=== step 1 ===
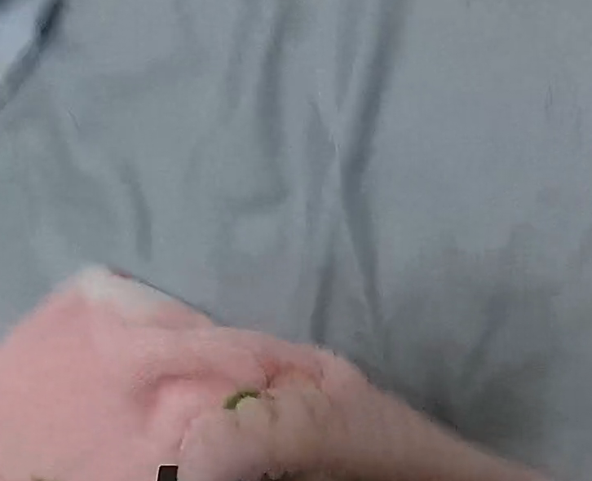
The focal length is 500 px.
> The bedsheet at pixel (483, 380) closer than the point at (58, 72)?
Yes.
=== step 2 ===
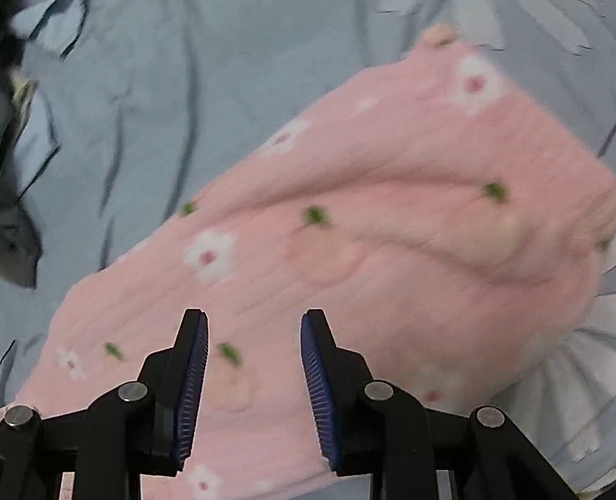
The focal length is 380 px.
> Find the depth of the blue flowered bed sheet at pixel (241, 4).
22.8cm.
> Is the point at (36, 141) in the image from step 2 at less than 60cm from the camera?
Yes.
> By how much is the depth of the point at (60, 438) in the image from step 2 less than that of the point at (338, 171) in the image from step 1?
9.6cm.
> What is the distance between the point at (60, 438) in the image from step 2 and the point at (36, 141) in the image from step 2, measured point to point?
36.9cm.
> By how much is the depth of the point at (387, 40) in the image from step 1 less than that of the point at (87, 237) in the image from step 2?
15.6cm.
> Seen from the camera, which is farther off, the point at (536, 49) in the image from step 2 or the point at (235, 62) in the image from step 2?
The point at (235, 62) in the image from step 2.
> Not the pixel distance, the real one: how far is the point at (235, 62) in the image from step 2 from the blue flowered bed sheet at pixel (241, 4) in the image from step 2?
4.6cm.
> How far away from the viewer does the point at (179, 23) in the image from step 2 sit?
24.7cm.
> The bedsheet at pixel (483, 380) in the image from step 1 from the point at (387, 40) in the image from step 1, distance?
10.9cm.
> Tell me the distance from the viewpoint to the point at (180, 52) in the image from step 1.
16.3cm.
